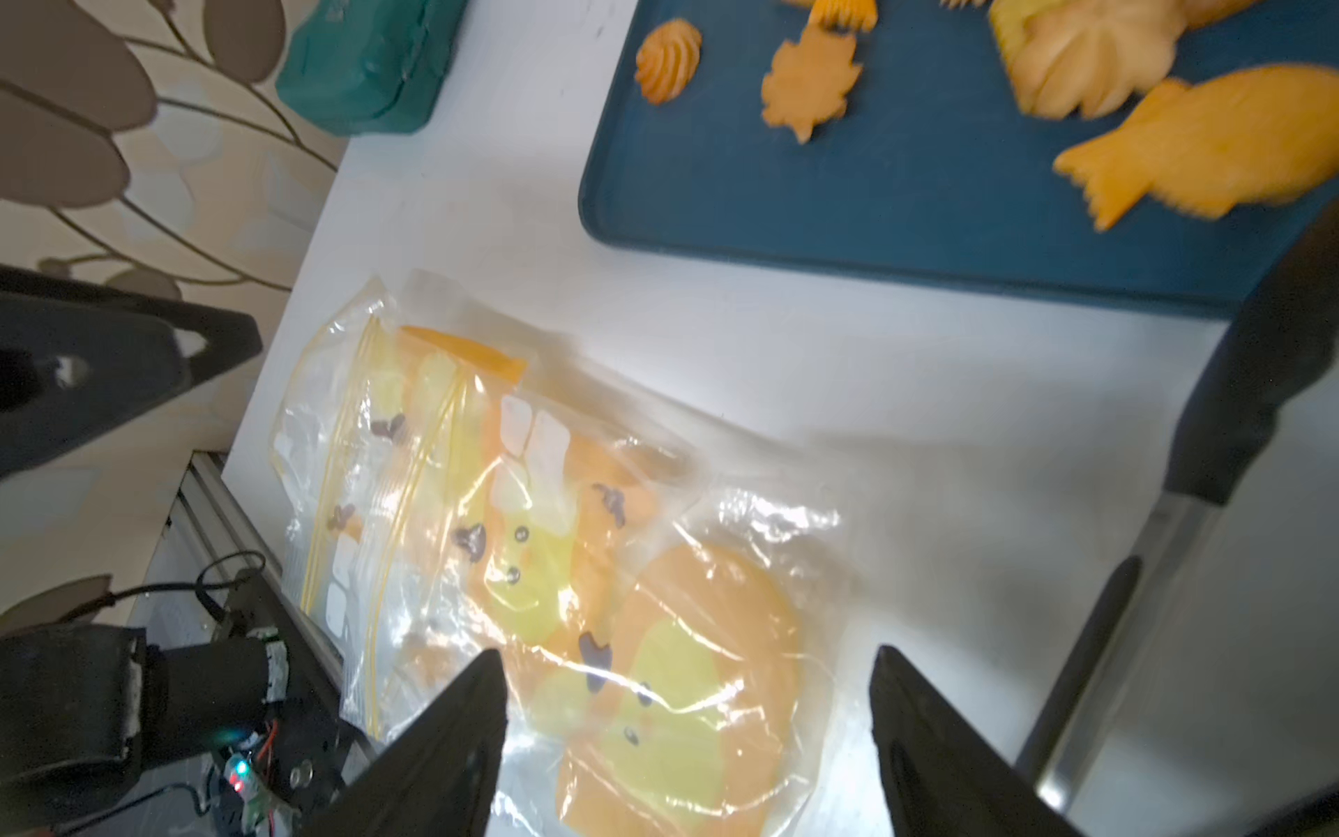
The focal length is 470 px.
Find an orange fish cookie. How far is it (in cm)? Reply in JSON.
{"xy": [1234, 141], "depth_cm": 13.6}
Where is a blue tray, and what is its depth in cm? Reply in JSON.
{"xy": [918, 193], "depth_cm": 18.4}
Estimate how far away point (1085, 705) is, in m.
0.131
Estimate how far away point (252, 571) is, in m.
0.385
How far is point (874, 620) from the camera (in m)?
0.168
